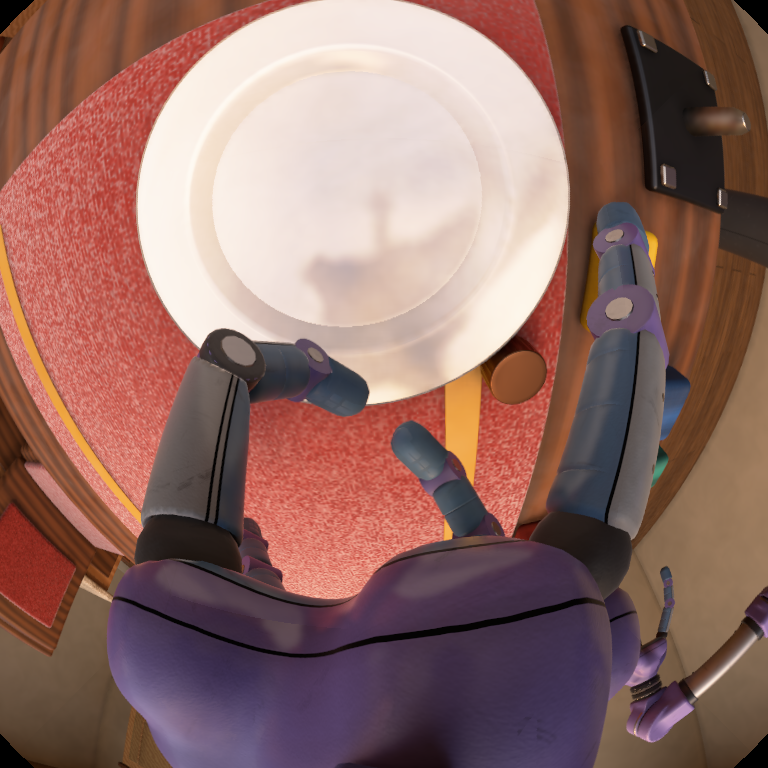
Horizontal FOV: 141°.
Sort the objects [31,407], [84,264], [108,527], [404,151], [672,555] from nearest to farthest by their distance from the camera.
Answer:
[404,151], [84,264], [31,407], [108,527], [672,555]

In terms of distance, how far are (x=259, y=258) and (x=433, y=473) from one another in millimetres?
157

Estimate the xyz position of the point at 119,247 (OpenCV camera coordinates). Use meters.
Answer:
(-0.194, -0.100, 0.156)

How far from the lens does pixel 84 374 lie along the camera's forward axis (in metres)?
0.209

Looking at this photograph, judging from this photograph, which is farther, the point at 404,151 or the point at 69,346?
the point at 69,346

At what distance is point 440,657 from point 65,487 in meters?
0.683

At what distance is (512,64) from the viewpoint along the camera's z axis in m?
0.095

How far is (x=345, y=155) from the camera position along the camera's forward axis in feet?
0.450

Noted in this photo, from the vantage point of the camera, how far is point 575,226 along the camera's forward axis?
0.558ft

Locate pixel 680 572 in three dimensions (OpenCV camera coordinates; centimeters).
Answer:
(274.9, 174.8, 156.8)

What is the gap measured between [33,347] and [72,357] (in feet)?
0.261

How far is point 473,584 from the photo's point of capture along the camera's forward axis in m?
0.026

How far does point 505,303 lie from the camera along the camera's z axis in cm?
17.3

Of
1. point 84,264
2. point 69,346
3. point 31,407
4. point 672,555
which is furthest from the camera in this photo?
point 672,555

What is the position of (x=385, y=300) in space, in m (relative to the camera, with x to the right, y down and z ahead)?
(0.001, -0.050, 0.183)

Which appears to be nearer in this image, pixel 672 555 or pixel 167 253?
pixel 167 253

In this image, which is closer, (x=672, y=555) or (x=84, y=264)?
(x=84, y=264)

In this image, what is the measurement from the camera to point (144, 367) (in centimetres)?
20.9

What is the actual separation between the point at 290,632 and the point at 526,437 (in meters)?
0.261

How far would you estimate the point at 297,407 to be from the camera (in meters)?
0.233

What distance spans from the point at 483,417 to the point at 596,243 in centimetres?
17.3

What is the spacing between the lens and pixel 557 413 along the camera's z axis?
0.255 m

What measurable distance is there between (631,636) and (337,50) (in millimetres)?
250
